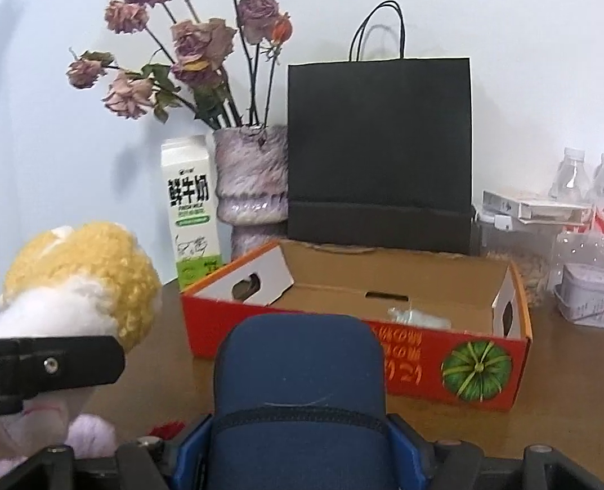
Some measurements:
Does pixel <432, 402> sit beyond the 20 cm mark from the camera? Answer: yes
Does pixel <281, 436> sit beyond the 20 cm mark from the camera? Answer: no
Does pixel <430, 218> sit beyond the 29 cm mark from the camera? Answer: yes
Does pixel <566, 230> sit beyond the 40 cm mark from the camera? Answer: yes
